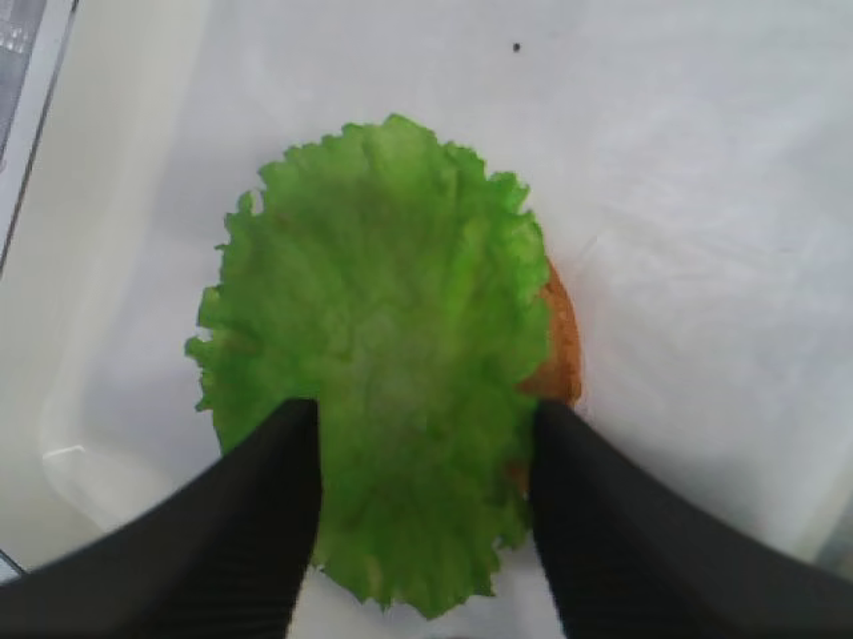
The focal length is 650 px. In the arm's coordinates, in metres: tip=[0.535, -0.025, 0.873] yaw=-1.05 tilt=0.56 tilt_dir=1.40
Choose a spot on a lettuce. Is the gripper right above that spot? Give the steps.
Lettuce: pixel (379, 360)
Going straight down, the gripper lands at: (478, 407)
Offset right in the picture ≈ -0.025 m
Offset up in the picture ≈ 0.009 m
Picture right, in the arm's axes = (cos(yaw), sin(yaw)) = (cos(-1.05), sin(-1.05)) = (0.498, -0.867)
Picture up, in the arm's axes = (-sin(yaw), cos(yaw)) = (0.867, 0.498)
Move = offset right × picture right + offset up × picture up = -0.025 × (0.498, -0.867) + 0.009 × (0.867, 0.498) = (-0.005, 0.026) m
Goal = tip + move = (0.535, -0.025) + (-0.005, 0.026) = (0.530, 0.001) m
Length of the move = √((-0.005)² + 0.026²) = 0.026 m
Lined up (within 0.02 m)? 0.026 ≥ 0.02, so no
